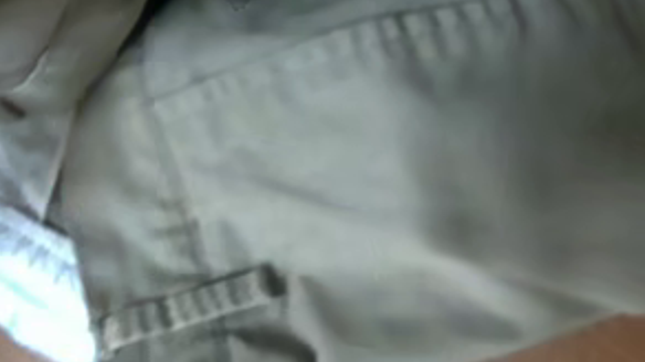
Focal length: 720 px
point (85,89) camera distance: 21.8 cm.
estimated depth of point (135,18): 20.9 cm.
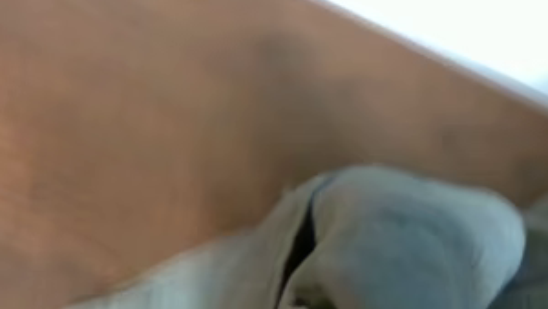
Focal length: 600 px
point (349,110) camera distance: 58.2 cm.
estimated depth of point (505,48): 60.4 cm.
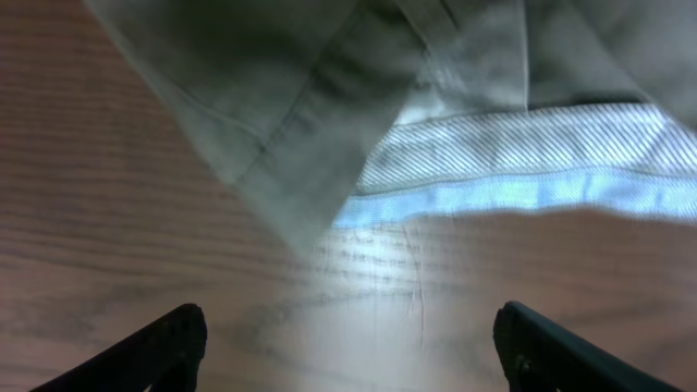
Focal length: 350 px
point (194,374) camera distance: 9.1 cm.
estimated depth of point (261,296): 16.9 cm.
